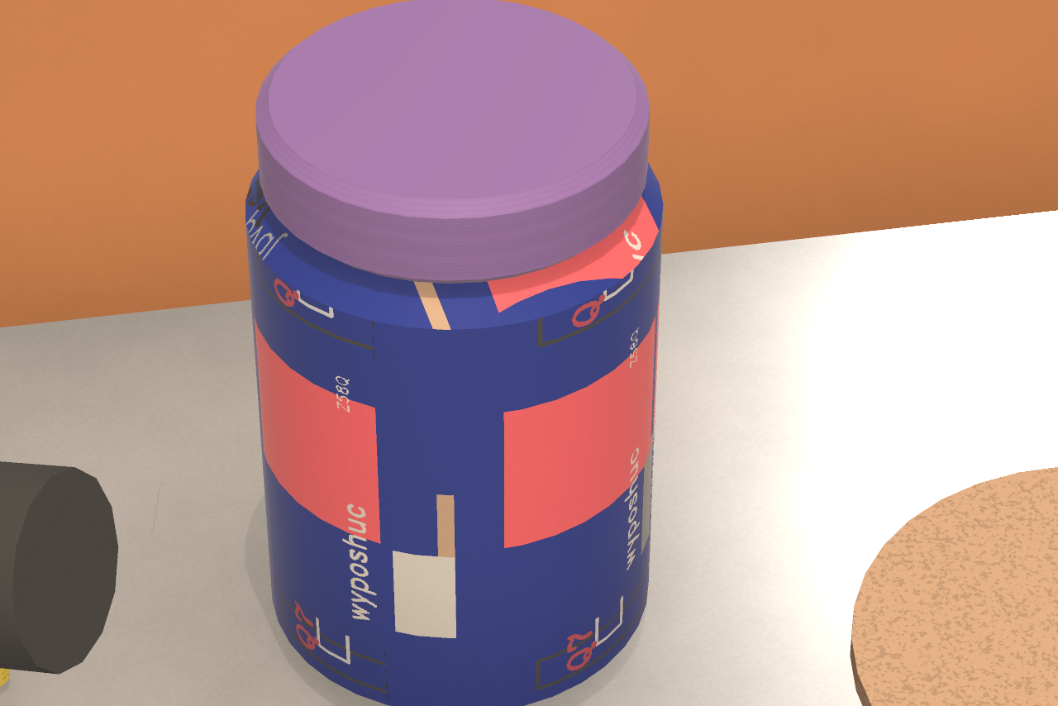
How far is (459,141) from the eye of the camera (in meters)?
0.42

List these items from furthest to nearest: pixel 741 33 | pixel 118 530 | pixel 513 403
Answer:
pixel 741 33
pixel 118 530
pixel 513 403

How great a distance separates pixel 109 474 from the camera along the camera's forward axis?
526 millimetres

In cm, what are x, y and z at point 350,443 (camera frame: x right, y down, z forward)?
(-2.7, 1.4, 44.0)

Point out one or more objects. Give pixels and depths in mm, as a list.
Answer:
- jar (455, 350): 424 mm

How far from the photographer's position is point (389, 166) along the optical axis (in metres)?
0.42

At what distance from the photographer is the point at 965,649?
0.48m

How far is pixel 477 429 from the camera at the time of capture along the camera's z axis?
43.3cm

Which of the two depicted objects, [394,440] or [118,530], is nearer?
[394,440]

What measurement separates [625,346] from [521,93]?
0.04 metres

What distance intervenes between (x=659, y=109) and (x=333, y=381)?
0.14 metres

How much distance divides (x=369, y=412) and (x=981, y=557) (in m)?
0.13

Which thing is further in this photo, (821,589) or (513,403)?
(821,589)

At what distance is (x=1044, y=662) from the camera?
48.3cm

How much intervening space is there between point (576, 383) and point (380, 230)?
0.04 metres

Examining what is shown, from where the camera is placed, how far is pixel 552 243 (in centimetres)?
42.0

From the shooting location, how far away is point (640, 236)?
43.7 cm

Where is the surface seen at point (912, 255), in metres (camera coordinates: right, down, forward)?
(0.077, -0.020, 0.580)
